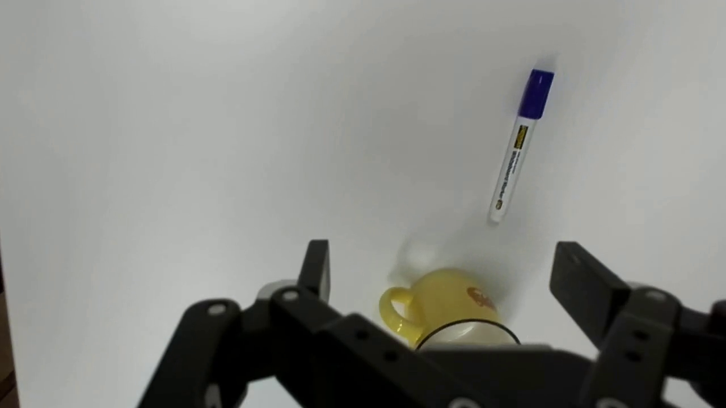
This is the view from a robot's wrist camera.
what depth is the spot at pixel (317, 183) at
a: 209 millimeters
b: 370 millimeters
c: 656 millimeters
b: 370 millimeters
Straight-line distance, the spot at pixel (249, 81) to the marker at (519, 147)?
a: 633 millimeters
b: 1052 millimeters
c: 382 millimeters
d: 230 millimeters
d: 230 millimeters
distance camera the marker at (519, 147)
a: 353 millimeters
b: 189 millimeters
c: 101 millimeters
a: 353 millimeters
how far apart the spot at pixel (367, 140) and the spot at pixel (455, 376)
a: 163 millimeters
b: 506 millimeters
c: 287 millimeters
c: 287 millimeters
distance from camera to the spot at pixel (708, 191)?
a: 603 millimeters
b: 389 millimeters
c: 250 millimeters
b: 389 millimeters
Looking at this photo, what's the depth of the spot at pixel (367, 140)?
a: 186 millimeters
b: 357 millimeters
b: 357 millimeters
